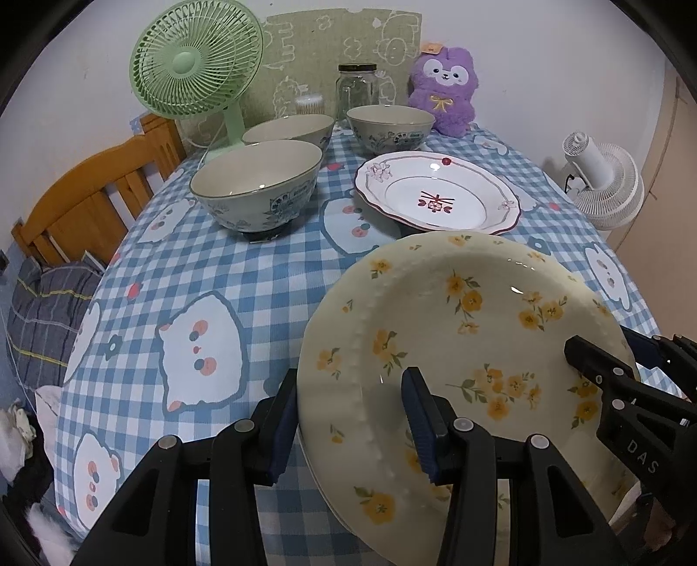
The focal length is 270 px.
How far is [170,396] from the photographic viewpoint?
0.160 metres

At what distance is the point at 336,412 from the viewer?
99 millimetres

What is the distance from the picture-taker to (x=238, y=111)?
0.362m

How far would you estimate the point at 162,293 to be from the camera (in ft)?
0.715

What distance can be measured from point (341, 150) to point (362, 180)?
17.3 cm

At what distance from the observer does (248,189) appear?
0.820 ft

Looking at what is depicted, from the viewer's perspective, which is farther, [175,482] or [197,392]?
[197,392]

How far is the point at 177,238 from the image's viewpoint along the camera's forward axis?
0.267 m

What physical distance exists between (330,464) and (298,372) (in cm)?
4.2

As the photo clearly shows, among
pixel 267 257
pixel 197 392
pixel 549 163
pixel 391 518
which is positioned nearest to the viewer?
pixel 391 518

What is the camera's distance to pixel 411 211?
25.9cm

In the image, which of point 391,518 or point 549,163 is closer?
point 391,518

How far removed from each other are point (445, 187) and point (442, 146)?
0.167 m

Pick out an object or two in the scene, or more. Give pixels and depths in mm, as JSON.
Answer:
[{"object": "blue-and-white checked tablecloth", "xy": [244, 278], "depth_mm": 222}]

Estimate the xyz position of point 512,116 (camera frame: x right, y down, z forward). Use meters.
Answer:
(0.425, -0.498, 0.481)

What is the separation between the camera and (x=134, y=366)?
0.566ft

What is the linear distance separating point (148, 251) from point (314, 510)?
327 mm

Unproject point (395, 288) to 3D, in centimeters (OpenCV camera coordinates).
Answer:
(2.4, -0.9, 14.6)
